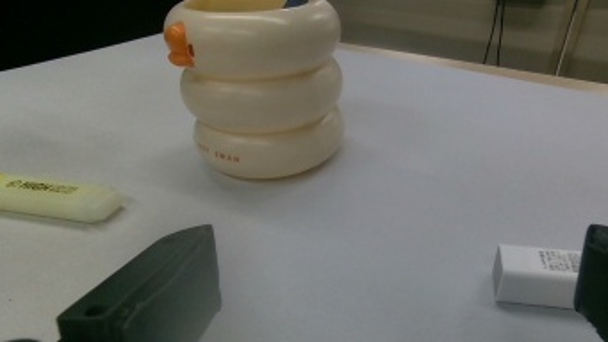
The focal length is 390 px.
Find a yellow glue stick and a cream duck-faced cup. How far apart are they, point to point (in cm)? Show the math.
Yellow glue stick: at (27, 195), depth ≈ 21.9 cm
Cream duck-faced cup: at (252, 47), depth ≈ 19.6 cm
Difference across the image ≈ 15.4 cm
Depth difference = 21.9 − 19.6 = 2.3 cm
Straight-line distance = √(difference across the image² + depth difference²) = √(15.4² + 2.3²) = 15.6 cm
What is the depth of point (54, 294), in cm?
17.7
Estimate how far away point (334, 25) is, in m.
0.22
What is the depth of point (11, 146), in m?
0.29
